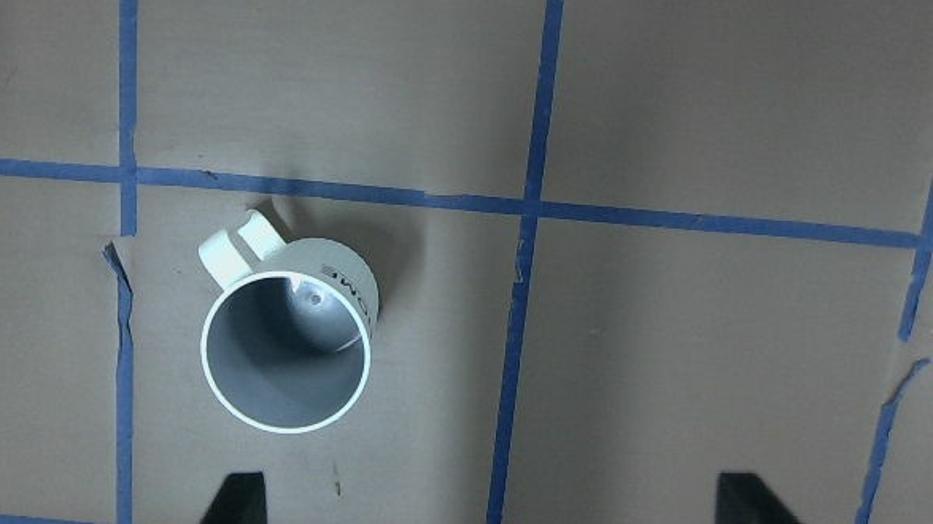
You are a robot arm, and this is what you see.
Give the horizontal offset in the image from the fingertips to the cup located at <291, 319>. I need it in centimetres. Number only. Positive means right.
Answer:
-9.9
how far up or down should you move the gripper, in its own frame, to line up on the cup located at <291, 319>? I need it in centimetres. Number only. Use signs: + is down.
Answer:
3.3
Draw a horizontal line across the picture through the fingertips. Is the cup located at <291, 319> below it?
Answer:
no
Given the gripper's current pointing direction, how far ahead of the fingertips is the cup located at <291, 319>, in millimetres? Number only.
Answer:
291
